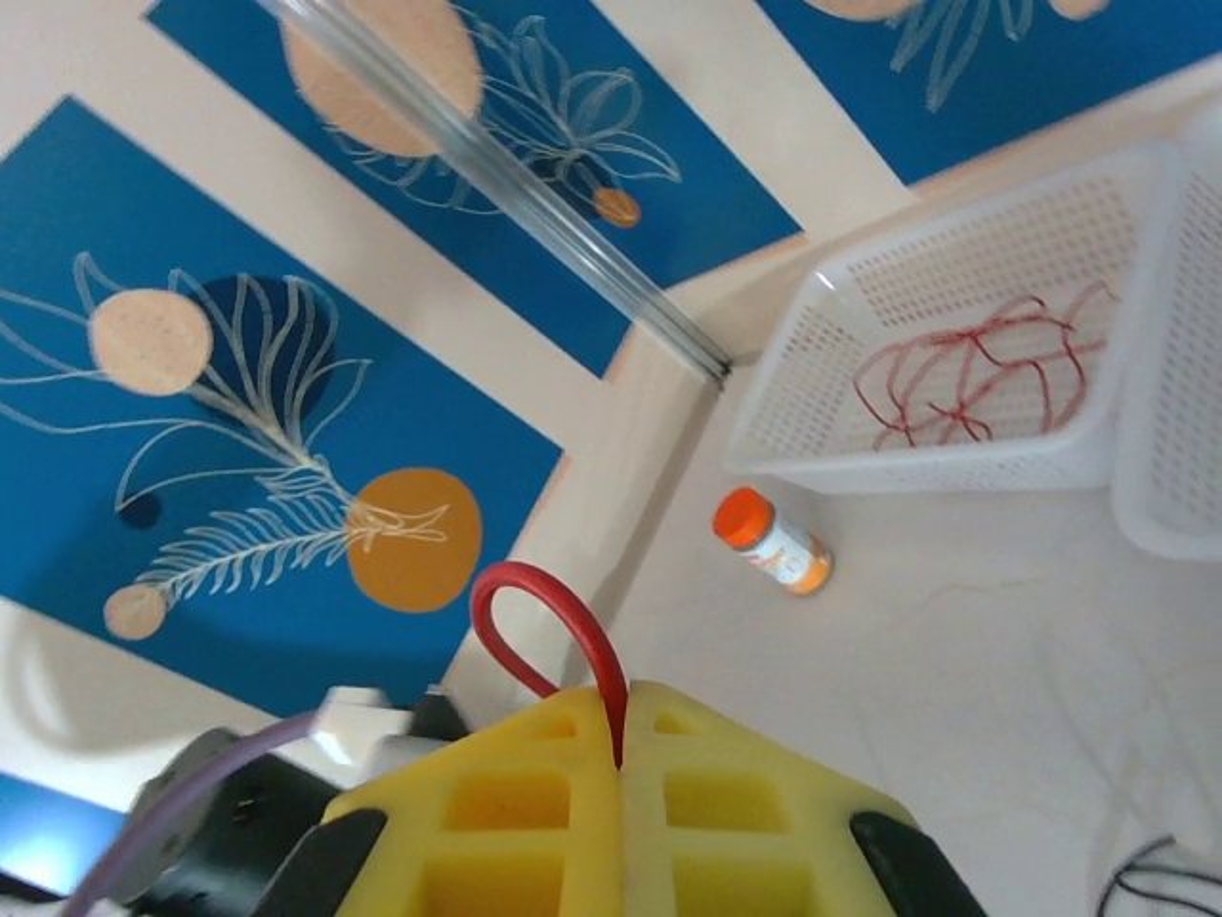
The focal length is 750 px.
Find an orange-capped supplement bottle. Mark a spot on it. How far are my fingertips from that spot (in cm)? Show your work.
Where the fingertips would meet: pixel (618, 727), depth ≈ 9.4 cm
Orange-capped supplement bottle: pixel (749, 524), depth ≈ 62.3 cm
Ahead = object depth - fingertip depth = 62.3 - 9.4 = 52.9 cm
Right of the fingertips ≈ 11.6 cm
Down from the fingertips ≈ 2.1 cm
Total distance = √(ahead² + right² + down²) = √(52.9² + 11.6² + 2.1²) = 54.2 cm
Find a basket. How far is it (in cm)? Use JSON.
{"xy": [1083, 228], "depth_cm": 58.3}
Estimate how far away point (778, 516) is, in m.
0.638
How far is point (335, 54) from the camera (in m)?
0.816
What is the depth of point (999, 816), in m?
0.453
